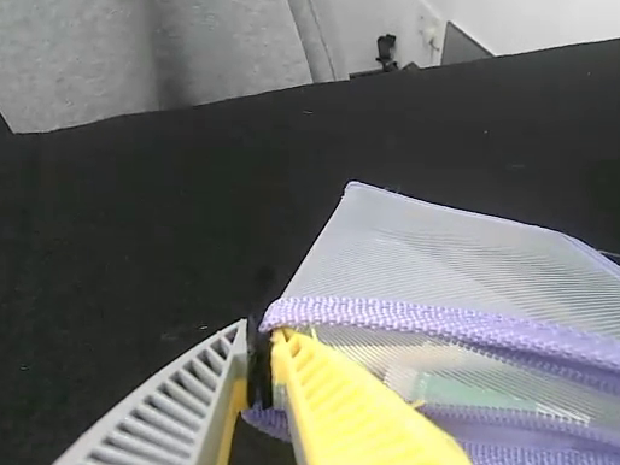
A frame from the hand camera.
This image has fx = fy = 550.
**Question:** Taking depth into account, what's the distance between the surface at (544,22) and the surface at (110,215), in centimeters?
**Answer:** They're about 101.6 centimeters apart.

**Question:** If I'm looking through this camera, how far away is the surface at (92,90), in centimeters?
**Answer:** 51.0 centimeters from the camera.

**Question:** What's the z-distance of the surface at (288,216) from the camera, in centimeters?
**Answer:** That's 32.9 centimeters.

